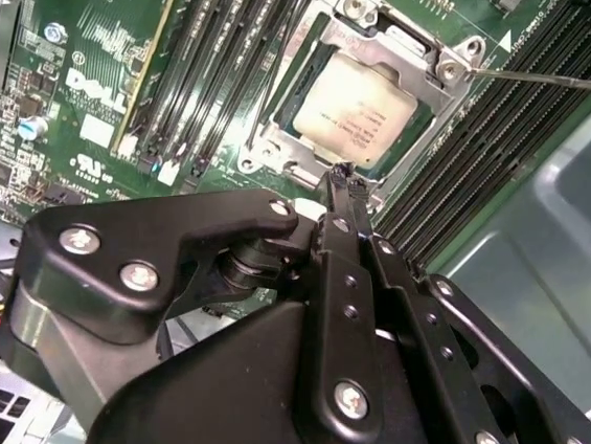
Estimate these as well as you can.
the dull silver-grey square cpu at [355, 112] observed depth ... 17.3 centimetres
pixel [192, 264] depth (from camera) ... 9.6 centimetres
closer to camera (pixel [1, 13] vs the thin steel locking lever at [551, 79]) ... the thin steel locking lever at [551, 79]
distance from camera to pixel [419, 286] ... 11.9 centimetres
